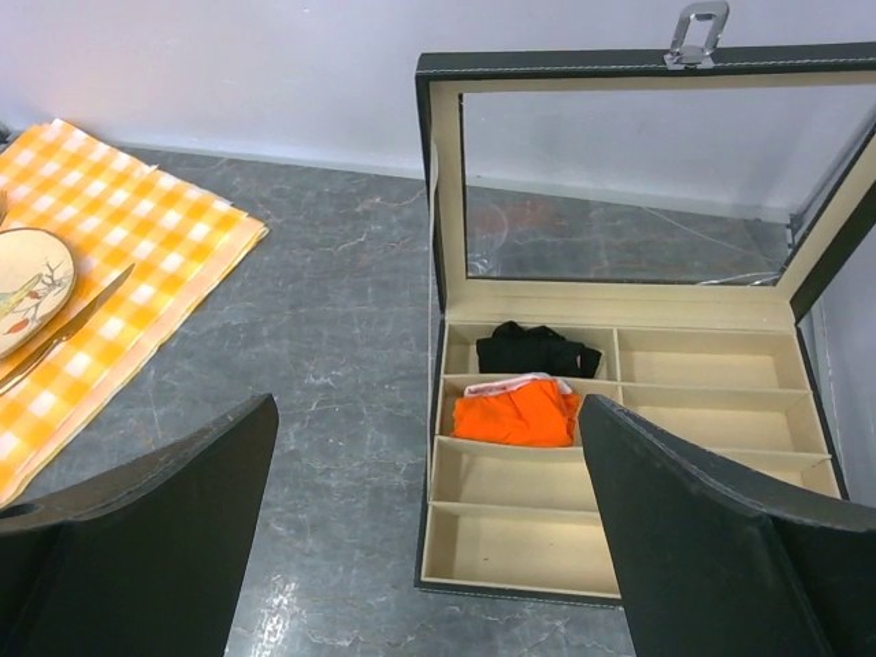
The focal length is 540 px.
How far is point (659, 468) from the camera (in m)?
0.098
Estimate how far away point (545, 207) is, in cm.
65.5
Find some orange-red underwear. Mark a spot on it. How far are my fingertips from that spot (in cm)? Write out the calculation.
Where the fingertips would meet: at (428, 404), depth ≈ 14.9 cm
Orange-red underwear: at (518, 411), depth ≈ 47.1 cm
Forward = object depth - fingertip depth = 47.1 - 14.9 = 32.2 cm
Right of the fingertips ≈ 7.4 cm
Down from the fingertips ≈ 5.1 cm
Distance = sqrt(forward^2 + right^2 + down^2) = sqrt(32.2^2 + 7.4^2 + 5.1^2) = 33.4 cm
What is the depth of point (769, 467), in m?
0.473
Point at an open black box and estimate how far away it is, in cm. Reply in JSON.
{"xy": [435, 555], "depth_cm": 44.5}
